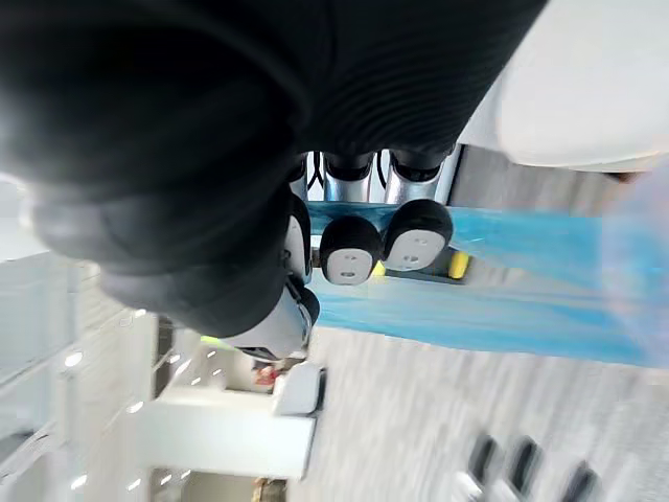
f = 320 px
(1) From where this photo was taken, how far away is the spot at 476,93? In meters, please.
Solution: 0.066
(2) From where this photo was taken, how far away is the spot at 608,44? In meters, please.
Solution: 0.378
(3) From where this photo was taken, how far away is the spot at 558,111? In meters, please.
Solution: 0.463
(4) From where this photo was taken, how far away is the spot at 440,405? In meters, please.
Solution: 1.364
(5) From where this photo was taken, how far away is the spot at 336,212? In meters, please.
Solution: 0.121
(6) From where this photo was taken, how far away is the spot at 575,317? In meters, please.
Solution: 0.118
